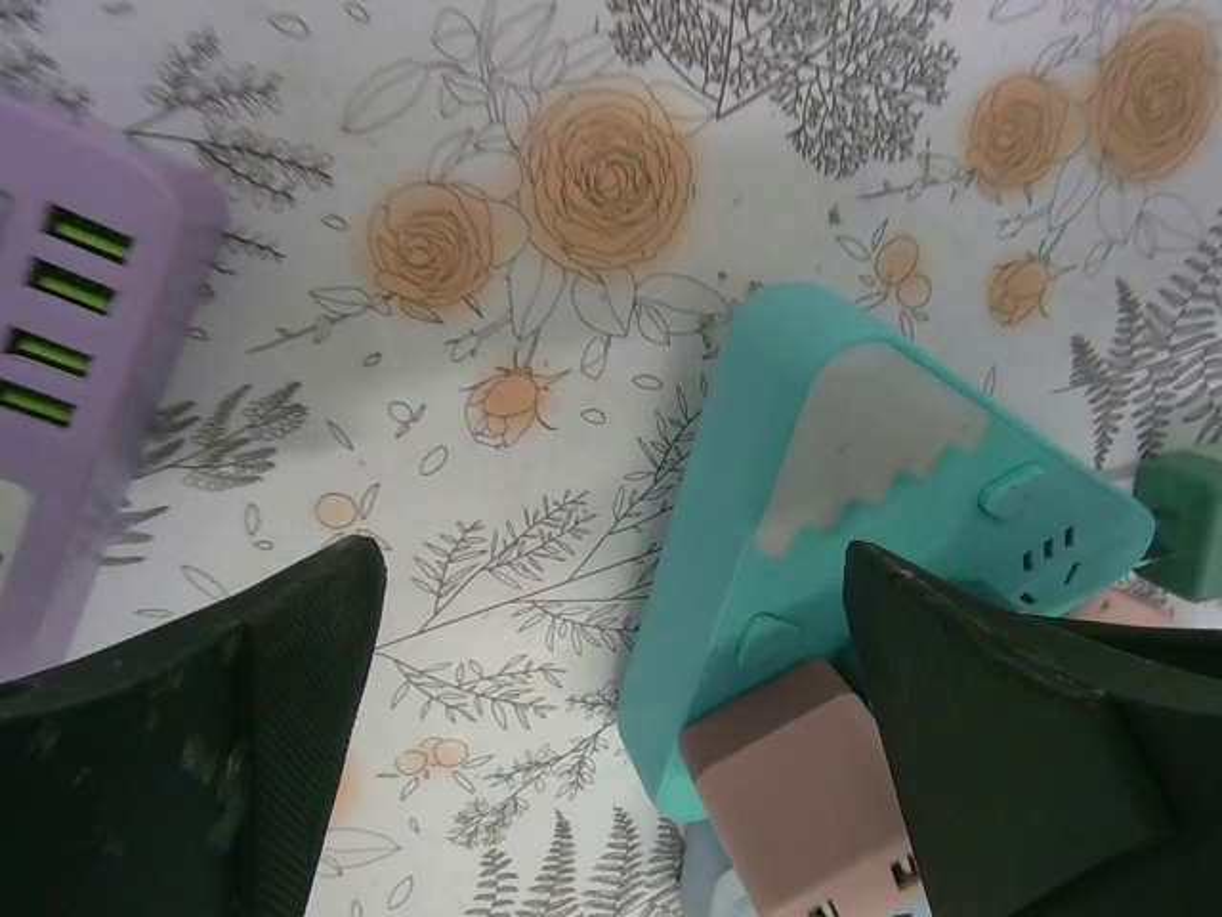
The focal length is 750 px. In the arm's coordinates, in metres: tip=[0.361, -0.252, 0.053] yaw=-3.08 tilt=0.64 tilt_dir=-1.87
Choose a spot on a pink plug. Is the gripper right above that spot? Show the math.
Pink plug: pixel (802, 784)
Where the gripper would land: (568, 490)
Error right in the image ≈ 0.035 m
Error up in the image ≈ -0.046 m
Image right, in the arm's axes = (cos(yaw), sin(yaw)) = (cos(-3.08), sin(-3.08)) = (-0.998, -0.062)
Image up, in the arm's axes = (-sin(yaw), cos(yaw)) = (0.062, -0.998)
Move = error right × image right + error up × image up = 0.035 × (-0.998, -0.062) + (-0.046) × (0.062, -0.998) = (-0.038, 0.044) m
Goal = tip + move = (0.361, -0.252) + (-0.038, 0.044) = (0.323, -0.208) m
Distance to move = √((-0.038)² + 0.044²) = 0.058 m
Lined up (within 0.02 m)? 0.058 ≥ 0.02, so no
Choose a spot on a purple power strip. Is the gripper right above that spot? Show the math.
Purple power strip: pixel (77, 383)
Where the gripper would land: (568, 490)
Error right in the image ≈ -0.093 m
Error up in the image ≈ 0.037 m
Image right, in the arm's axes = (cos(yaw), sin(yaw)) = (cos(-3.08), sin(-3.08)) = (-0.998, -0.062)
Image up, in the arm's axes = (-sin(yaw), cos(yaw)) = (0.062, -0.998)
Move = error right × image right + error up × image up = -0.093 × (-0.998, -0.062) + 0.037 × (0.062, -0.998) = (0.095, -0.031) m
Goal = tip + move = (0.361, -0.252) + (0.095, -0.031) = (0.456, -0.283) m
Distance to move = √(0.095² + (-0.031)²) = 0.100 m
Lined up (within 0.02 m)? 0.100 ≥ 0.02, so no
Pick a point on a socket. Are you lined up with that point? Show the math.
Socket: pixel (860, 440)
Where the gripper would land: (568, 490)
Error right in the image ≈ 0.049 m
Error up in the image ≈ 0.022 m
Image right, in the arm's axes = (cos(yaw), sin(yaw)) = (cos(-3.08), sin(-3.08)) = (-0.998, -0.062)
Image up, in the arm's axes = (-sin(yaw), cos(yaw)) = (0.062, -0.998)
Move = error right × image right + error up × image up = 0.049 × (-0.998, -0.062) + 0.022 × (0.062, -0.998) = (-0.048, -0.025) m
Goal = tip + move = (0.361, -0.252) + (-0.048, -0.025) = (0.313, -0.277) m
Distance to move = √((-0.048)² + (-0.025)²) = 0.054 m
Lined up (within 0.02 m)? 0.054 ≥ 0.02, so no
